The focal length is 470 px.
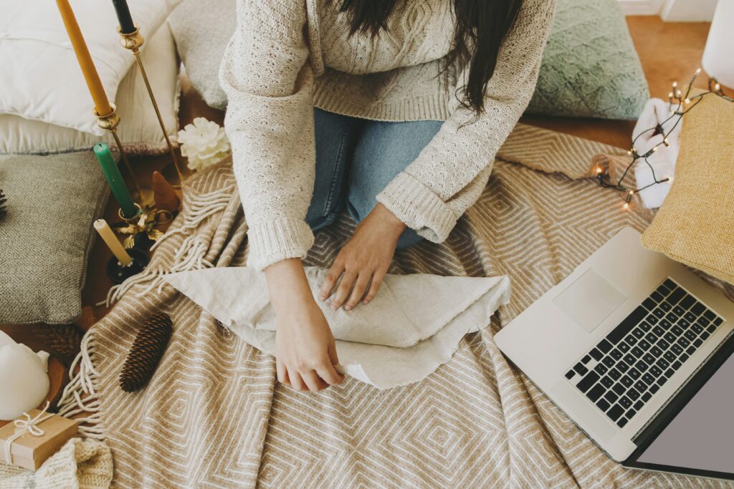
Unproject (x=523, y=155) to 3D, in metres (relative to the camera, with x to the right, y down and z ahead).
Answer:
(0.37, -0.21, 1.11)

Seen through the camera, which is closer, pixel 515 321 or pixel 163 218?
pixel 515 321

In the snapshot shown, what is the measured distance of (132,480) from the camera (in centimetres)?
71

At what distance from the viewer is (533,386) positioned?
78cm

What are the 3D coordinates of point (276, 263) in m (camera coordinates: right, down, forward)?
(-0.13, 0.03, 0.69)

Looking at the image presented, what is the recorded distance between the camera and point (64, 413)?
762 mm

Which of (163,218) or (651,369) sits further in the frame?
(163,218)

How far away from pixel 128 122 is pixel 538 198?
0.92 meters

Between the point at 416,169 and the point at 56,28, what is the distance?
2.50ft

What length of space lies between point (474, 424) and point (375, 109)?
0.61m

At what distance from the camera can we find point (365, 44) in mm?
760

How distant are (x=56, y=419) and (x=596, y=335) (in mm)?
871

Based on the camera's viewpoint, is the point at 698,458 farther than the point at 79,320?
No

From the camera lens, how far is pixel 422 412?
766mm

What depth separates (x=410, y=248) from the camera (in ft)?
3.14

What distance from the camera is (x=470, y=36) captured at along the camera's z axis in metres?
0.72

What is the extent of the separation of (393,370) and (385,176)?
1.21ft

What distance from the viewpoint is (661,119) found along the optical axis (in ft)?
3.59

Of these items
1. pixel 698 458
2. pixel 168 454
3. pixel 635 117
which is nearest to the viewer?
pixel 698 458

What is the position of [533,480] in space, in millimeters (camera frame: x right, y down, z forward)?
(250, 354, 699)

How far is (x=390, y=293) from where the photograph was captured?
83 cm

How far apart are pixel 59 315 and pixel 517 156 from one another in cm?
98

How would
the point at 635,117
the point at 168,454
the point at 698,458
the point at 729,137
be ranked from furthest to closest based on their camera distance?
the point at 635,117 > the point at 729,137 > the point at 168,454 > the point at 698,458
